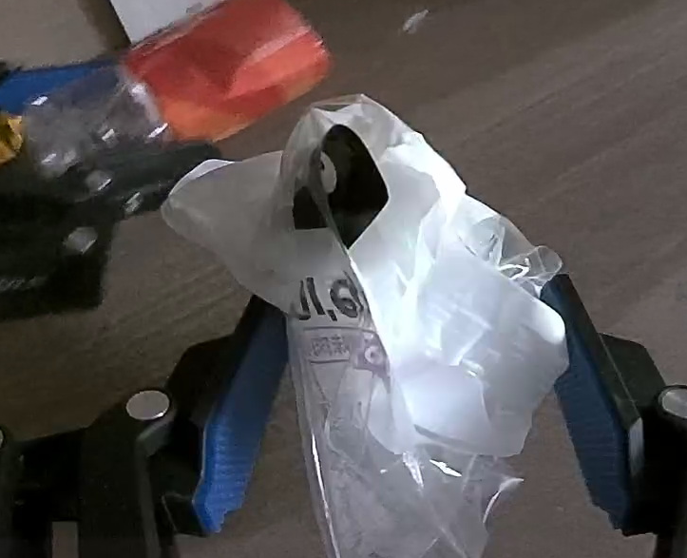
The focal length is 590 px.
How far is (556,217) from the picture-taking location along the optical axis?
0.185m

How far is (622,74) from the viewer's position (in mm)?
209

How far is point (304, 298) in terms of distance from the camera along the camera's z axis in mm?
99

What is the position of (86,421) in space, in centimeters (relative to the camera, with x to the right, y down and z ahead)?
(-9.0, 5.3, 18.8)

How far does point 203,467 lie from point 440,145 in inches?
6.52

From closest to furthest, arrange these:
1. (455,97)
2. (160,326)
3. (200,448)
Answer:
(200,448) → (160,326) → (455,97)

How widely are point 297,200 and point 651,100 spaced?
0.169 metres

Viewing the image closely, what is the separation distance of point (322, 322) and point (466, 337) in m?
0.023

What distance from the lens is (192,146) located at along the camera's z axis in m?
0.177

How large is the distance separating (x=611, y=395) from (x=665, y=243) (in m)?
0.113

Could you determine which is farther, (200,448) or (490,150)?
(490,150)

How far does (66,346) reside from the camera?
206mm

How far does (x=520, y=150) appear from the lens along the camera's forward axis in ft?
0.664

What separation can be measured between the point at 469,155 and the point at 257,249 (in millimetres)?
124

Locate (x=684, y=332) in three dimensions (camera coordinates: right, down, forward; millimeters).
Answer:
(99, 20, 152)

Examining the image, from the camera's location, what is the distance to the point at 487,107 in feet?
0.716

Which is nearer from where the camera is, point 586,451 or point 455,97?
point 586,451

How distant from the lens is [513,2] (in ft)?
0.820

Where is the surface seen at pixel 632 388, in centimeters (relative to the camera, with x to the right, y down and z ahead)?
(4.2, 1.8, 8.0)

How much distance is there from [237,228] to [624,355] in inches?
2.90

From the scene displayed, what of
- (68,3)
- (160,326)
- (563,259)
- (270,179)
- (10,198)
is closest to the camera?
(270,179)

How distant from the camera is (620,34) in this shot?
222 millimetres

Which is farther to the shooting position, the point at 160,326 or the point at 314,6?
the point at 314,6
